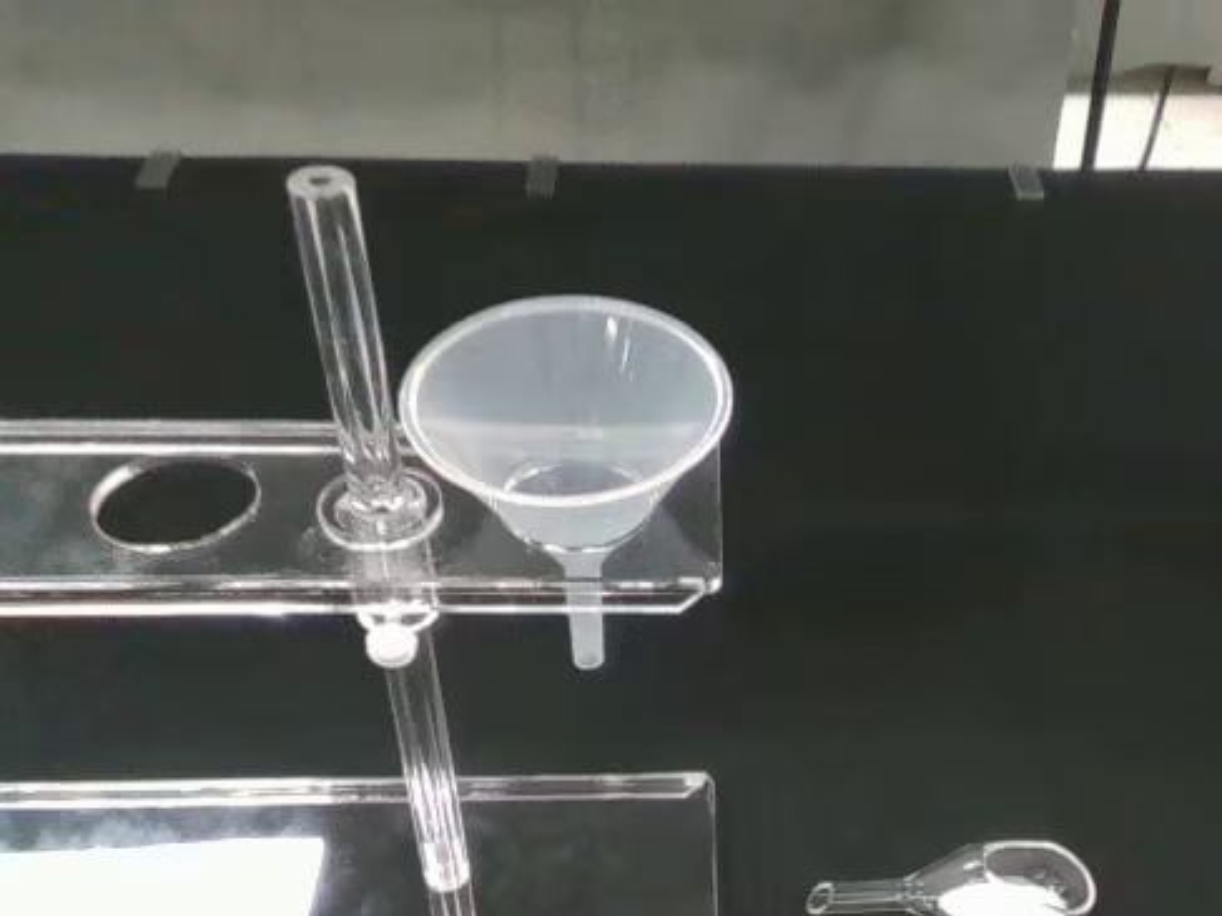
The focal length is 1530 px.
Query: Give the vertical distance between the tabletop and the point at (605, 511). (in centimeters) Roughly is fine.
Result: around 21 cm
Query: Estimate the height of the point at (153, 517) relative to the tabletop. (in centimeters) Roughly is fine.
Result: around 17 cm
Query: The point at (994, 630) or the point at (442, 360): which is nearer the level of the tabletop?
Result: the point at (994, 630)
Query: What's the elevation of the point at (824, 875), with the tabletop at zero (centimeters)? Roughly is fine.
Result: around 0 cm
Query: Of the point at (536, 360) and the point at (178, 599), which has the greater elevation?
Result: the point at (536, 360)
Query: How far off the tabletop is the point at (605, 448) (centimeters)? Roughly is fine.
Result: around 19 cm
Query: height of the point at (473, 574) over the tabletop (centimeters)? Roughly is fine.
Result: around 18 cm
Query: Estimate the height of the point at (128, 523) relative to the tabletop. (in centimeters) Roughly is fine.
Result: around 17 cm
